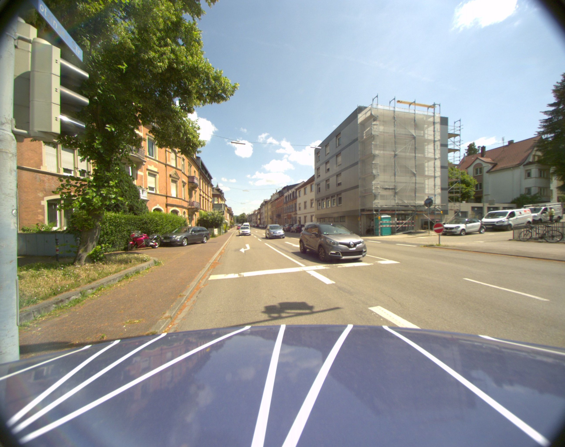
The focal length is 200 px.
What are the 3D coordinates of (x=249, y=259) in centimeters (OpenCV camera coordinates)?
(-165, 166, 965)

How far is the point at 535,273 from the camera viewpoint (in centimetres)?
595

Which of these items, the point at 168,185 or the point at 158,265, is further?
the point at 168,185

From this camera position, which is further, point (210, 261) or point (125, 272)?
point (210, 261)

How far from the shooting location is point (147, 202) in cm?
1750

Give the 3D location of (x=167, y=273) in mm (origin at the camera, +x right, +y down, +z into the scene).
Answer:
(-3991, 1646, 6804)

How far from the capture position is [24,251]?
10.2 m

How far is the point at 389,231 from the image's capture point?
2074 cm

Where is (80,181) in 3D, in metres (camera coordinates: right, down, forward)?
(-13.45, -2.88, 13.11)

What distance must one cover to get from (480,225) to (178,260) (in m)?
24.7

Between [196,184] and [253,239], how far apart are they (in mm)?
12432

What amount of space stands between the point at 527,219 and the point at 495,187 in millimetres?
23674

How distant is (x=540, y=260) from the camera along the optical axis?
24.4ft

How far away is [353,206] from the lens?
2408 cm

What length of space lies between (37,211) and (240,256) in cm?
1162

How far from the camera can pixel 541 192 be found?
33565 millimetres

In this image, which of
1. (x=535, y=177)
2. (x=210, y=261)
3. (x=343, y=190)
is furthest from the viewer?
(x=535, y=177)

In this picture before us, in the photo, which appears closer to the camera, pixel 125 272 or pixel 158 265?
pixel 125 272

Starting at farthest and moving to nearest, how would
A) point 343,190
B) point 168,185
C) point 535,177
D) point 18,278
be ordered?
point 535,177 > point 343,190 > point 168,185 > point 18,278

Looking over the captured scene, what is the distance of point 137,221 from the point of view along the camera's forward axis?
12584mm

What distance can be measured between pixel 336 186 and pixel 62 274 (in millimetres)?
26958

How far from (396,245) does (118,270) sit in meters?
14.8

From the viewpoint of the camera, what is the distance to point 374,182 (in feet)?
68.2
